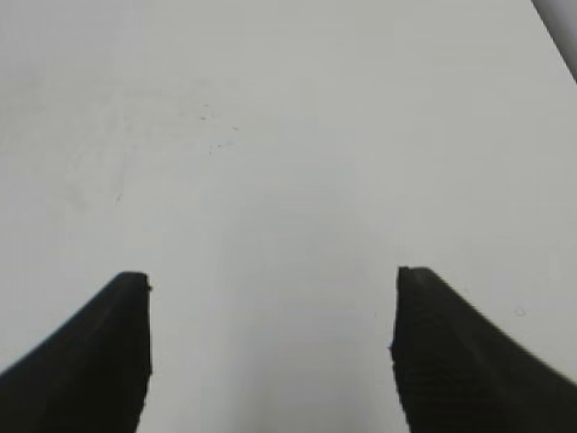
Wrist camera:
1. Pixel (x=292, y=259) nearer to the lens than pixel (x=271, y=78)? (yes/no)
Yes.
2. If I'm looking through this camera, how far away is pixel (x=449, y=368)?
9 cm.
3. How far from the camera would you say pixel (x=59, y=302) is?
38 cm.
